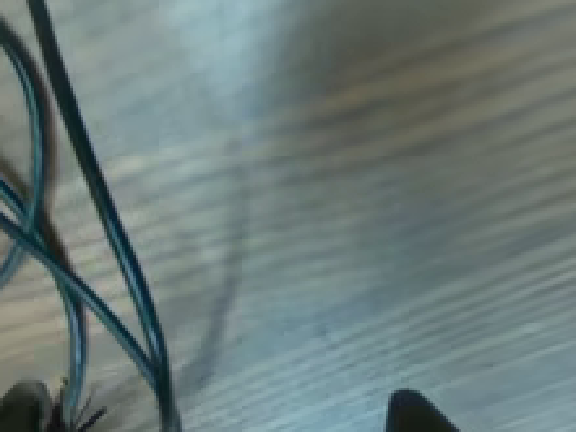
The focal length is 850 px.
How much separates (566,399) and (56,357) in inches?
7.17

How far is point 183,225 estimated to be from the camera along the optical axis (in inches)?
11.58

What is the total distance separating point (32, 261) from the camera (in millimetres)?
301

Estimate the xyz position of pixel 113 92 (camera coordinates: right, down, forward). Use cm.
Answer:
(-5.9, -4.2, 28.0)

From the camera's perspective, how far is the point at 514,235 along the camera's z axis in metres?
0.291

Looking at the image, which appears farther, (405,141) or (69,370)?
(69,370)

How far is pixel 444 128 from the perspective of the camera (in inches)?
11.02

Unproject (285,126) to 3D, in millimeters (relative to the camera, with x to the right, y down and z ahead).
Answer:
(-1, -30, 282)

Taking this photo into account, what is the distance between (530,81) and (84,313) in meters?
0.173

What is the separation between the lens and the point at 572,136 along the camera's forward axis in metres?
0.279

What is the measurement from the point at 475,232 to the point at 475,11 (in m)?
0.074

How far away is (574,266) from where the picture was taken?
0.293 meters

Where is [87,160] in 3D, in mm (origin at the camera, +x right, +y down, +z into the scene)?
(-69, -19, 288)

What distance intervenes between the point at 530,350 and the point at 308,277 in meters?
0.080

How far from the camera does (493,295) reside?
0.298 metres

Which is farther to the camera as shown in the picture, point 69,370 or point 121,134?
point 69,370

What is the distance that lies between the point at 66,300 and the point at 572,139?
0.598ft

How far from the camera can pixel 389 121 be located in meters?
0.280

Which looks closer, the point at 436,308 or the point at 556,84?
the point at 556,84

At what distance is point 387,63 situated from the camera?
0.898 ft

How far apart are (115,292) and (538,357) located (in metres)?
0.149
